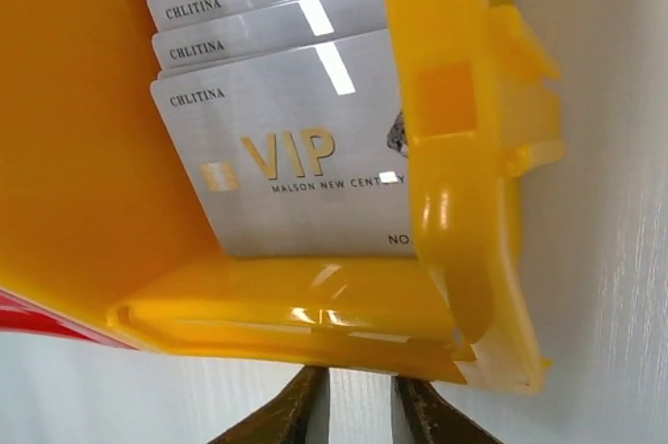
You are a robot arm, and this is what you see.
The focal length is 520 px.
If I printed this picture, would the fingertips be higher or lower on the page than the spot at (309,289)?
In the picture, the fingertips appear lower than the spot at (309,289).
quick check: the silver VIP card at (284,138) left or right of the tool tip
To grasp the silver VIP card at (284,138), the jaws have to slide left.
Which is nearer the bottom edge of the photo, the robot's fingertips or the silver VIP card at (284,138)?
The robot's fingertips are nearer the bottom of the photo than the silver VIP card at (284,138).
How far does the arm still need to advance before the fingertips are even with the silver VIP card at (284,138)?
Ignoring sideways offset, the silver VIP card at (284,138) is ahead of the fingertips along the gripper's pointing direction by 3.2 cm.
